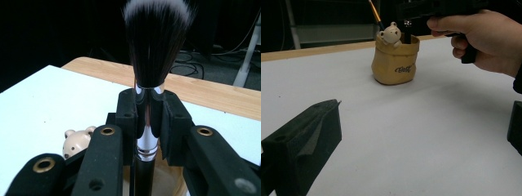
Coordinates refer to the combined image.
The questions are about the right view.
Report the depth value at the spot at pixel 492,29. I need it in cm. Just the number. 22
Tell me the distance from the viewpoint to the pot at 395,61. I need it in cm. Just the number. 30
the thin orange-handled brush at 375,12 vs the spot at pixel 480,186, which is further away thin orange-handled brush at 375,12
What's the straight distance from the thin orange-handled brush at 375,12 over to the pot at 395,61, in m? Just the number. 0.10
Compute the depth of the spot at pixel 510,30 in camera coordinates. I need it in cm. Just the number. 21
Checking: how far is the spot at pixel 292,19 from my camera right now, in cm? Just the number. 146
